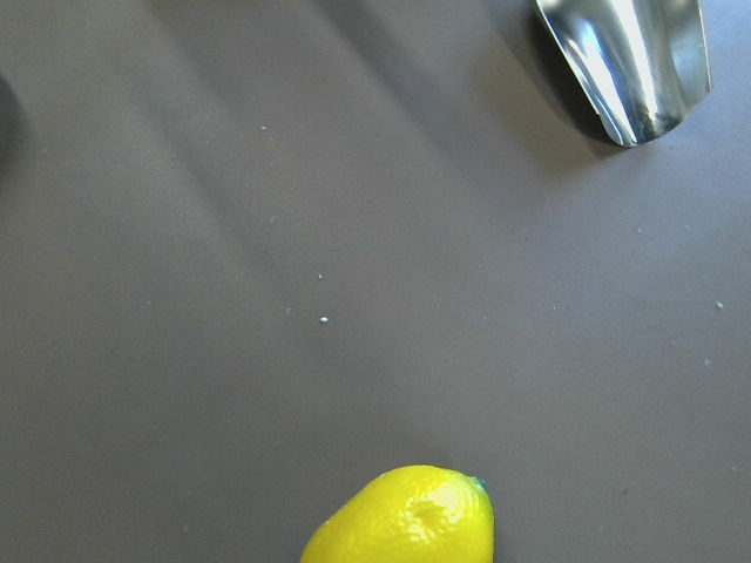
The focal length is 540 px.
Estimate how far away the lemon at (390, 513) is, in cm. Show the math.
Real size ~ 6.6 cm
Edge pixels: (333, 513), (493, 513)
Size in the image = 493 - 333 = 160 px
Distance = focal length * real size / size in the image = 540 * 6.6 / 160 = 22.3 cm
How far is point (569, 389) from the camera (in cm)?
27.7
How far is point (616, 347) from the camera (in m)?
0.28
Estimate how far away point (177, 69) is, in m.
0.33
